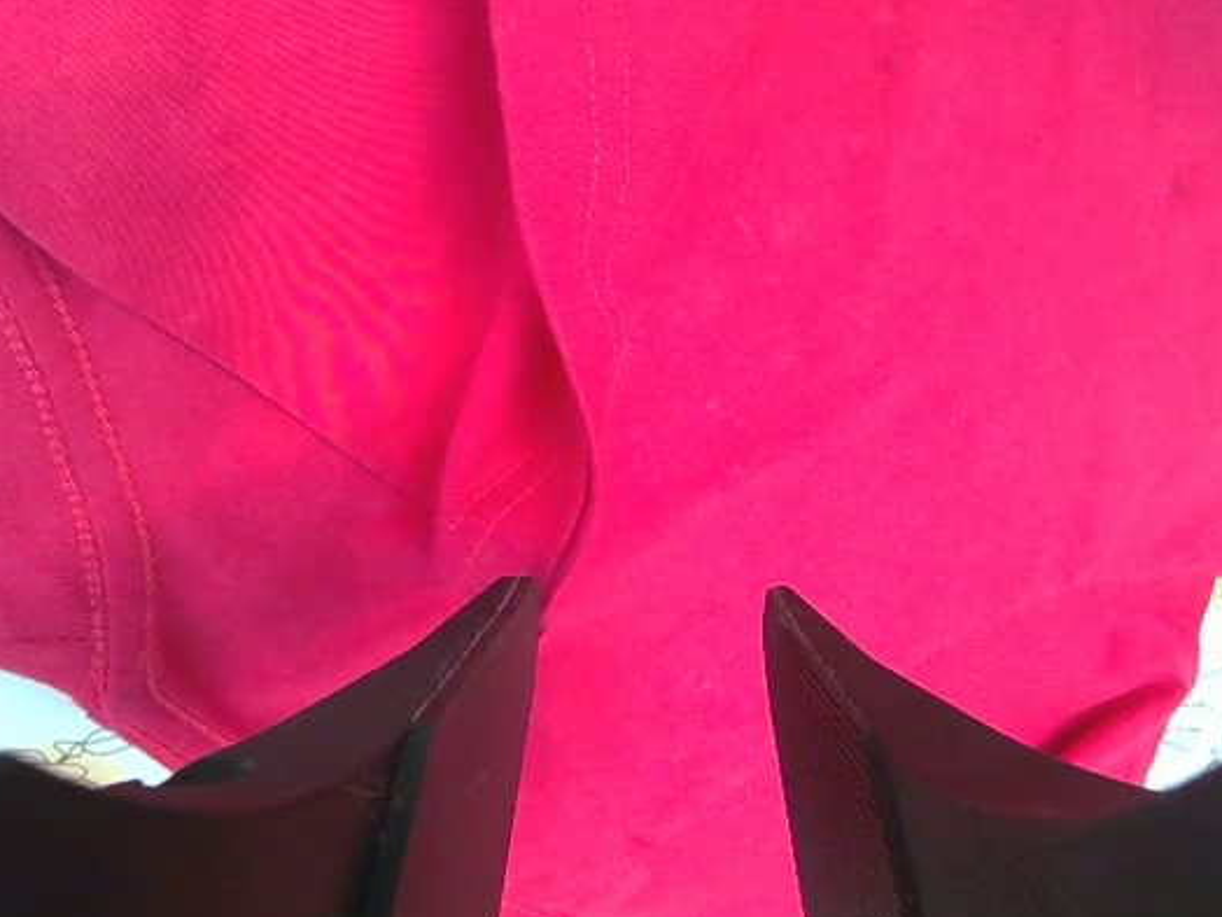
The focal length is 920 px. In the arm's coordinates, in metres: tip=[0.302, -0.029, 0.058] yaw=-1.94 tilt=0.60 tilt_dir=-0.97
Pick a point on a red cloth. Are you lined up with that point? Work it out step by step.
Red cloth: at (940, 278)
Spot straight below the gripper: (576, 513)
Gap right in the picture ~ 0.084 m
Gap up in the picture ~ 0.041 m
Picture right, in the arm's axes = (cos(yaw), sin(yaw)) = (cos(-1.94), sin(-1.94)) = (-0.361, -0.933)
Picture up, in the arm's axes = (-sin(yaw), cos(yaw)) = (0.933, -0.361)
Move = gap right * picture right + gap up * picture up = 0.084 * (-0.361, -0.933) + 0.041 * (0.933, -0.361) = (0.008, -0.093) m
Target = tip + move = (0.302, -0.029) + (0.008, -0.093) = (0.310, -0.122) m
Distance to move = sqrt(0.008**2 + (-0.093)**2) = 0.093 m
Lined up (within 0.02 m)? 0.093 >= 0.02, so no
